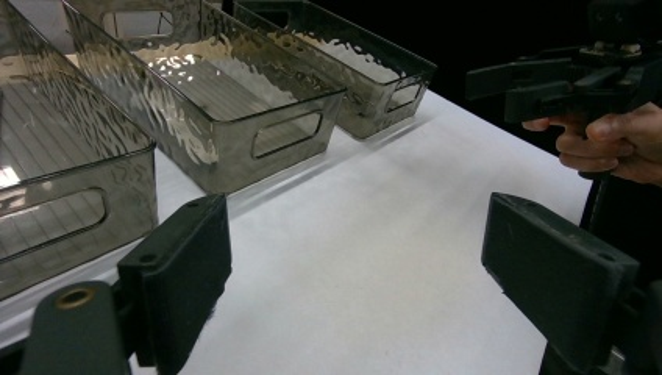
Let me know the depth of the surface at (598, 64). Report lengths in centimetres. 26.4 centimetres.
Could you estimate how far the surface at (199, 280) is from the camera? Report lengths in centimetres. 7.5 centimetres.
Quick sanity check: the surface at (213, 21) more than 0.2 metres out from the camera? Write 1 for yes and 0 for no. 1
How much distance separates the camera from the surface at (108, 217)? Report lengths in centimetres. 20.4 centimetres.
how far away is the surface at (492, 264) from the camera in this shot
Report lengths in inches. 3.8 inches.
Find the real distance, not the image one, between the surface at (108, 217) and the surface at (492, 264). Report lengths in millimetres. 211 millimetres.
